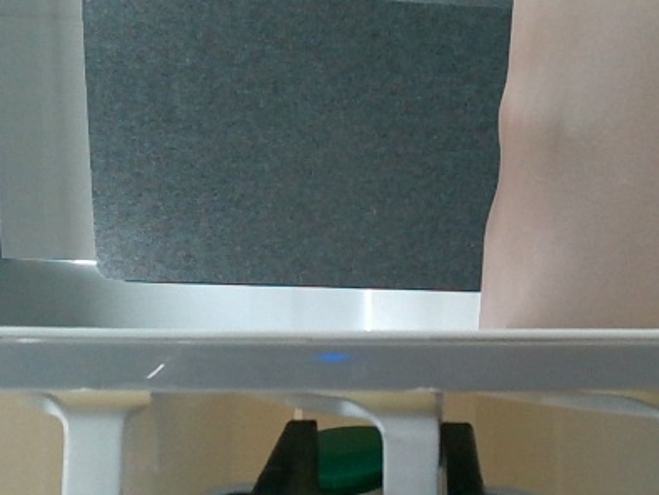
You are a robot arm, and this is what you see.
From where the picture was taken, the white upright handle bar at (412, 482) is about 0.137 m away.
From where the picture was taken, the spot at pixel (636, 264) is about 0.239 m away.
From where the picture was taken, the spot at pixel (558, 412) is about 0.201 m away.
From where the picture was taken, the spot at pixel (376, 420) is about 0.138 m away.
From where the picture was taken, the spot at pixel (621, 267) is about 0.253 m away.
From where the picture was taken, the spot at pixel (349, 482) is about 0.179 m away.
